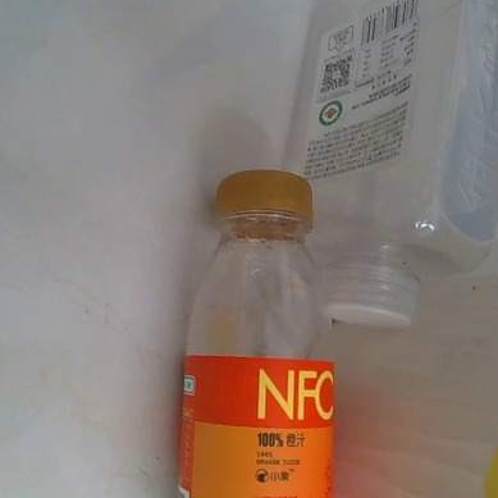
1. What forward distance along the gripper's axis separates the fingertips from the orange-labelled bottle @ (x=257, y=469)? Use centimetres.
5.2 centimetres in the pointing direction.
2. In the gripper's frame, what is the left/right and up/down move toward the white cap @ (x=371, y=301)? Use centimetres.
Aligning the claw with the white cap @ (x=371, y=301) in the gripper's frame takes 5.8 centimetres to the right and 2.5 centimetres down.
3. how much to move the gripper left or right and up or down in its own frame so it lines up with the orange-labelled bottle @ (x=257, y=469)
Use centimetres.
Move the gripper 0.8 centimetres to the right and 5.4 centimetres down.
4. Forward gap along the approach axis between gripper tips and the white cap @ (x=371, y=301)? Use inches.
About 4.5 inches, forward only.
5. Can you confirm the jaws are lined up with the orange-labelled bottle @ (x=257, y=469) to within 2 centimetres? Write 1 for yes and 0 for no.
0
